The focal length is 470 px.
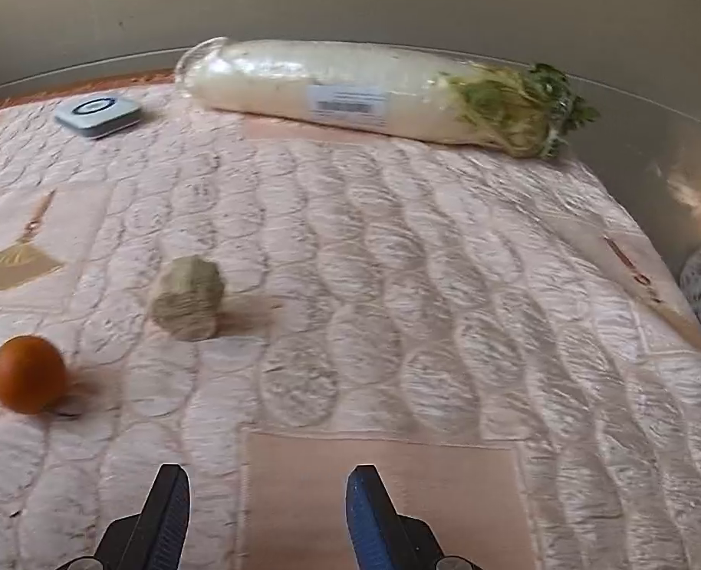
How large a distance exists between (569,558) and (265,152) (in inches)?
12.12

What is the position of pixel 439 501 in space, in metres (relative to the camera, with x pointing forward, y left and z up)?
(0.149, -0.033, -0.072)

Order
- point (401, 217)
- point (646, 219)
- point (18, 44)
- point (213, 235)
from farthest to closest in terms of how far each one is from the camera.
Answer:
point (646, 219) → point (18, 44) → point (401, 217) → point (213, 235)

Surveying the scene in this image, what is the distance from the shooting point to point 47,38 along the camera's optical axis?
56.6cm

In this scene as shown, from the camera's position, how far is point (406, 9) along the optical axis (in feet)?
2.107

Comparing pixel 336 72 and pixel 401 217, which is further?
pixel 336 72

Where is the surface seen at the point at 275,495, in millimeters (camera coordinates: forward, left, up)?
(145, 24, -70)

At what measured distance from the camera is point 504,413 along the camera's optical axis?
180 millimetres

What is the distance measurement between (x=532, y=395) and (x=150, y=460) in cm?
15.5

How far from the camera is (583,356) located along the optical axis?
20.7 centimetres

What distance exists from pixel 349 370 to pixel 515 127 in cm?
24.4

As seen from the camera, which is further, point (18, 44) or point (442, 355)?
point (18, 44)

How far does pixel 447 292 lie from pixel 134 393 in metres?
0.152

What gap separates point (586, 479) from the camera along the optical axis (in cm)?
15.8

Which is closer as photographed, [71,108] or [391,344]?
[391,344]

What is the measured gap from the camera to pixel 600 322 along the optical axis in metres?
0.218

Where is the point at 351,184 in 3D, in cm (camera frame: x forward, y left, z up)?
(30.2, -0.2, 6.5)

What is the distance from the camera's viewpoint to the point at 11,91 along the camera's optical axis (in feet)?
1.975

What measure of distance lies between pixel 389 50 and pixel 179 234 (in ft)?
0.714

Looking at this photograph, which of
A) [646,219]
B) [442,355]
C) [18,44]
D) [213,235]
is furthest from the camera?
[646,219]

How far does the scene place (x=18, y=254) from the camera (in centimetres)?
23.2

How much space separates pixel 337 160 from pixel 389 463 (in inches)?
8.91

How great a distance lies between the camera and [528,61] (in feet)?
2.325
